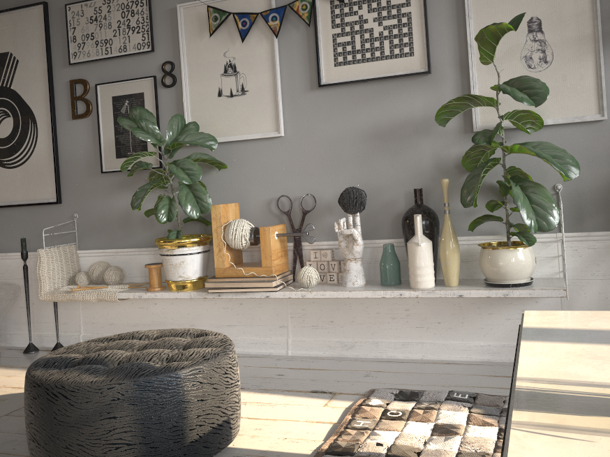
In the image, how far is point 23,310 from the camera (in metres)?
4.00

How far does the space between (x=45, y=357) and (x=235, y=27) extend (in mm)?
1931

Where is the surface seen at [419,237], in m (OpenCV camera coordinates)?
(0.51, 0.04, 2.73)

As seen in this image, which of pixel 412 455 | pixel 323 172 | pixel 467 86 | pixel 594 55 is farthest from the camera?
pixel 323 172

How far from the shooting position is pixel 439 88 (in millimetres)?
2948

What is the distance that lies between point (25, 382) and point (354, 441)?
1.11 meters

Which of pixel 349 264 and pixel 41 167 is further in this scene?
pixel 41 167

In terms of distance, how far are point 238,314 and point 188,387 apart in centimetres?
144

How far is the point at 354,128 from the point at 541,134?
0.90m

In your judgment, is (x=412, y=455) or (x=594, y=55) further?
(x=594, y=55)

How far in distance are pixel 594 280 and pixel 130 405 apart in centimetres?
205

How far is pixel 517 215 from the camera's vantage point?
9.42 feet

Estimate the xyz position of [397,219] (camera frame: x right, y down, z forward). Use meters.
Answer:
(0.46, -0.05, 3.08)

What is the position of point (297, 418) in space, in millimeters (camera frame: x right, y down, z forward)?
(-27, 727, 2424)

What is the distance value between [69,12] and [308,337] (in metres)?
2.39

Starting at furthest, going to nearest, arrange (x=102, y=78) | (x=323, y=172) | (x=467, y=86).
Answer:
(x=102, y=78) → (x=323, y=172) → (x=467, y=86)

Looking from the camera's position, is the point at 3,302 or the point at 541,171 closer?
the point at 541,171

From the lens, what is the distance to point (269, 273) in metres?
3.07

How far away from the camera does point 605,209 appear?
8.97ft

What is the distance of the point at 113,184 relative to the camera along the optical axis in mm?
3675

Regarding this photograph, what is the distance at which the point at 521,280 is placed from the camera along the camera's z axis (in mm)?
2651

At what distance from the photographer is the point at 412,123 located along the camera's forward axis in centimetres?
301

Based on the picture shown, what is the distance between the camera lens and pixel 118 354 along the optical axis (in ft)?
7.19
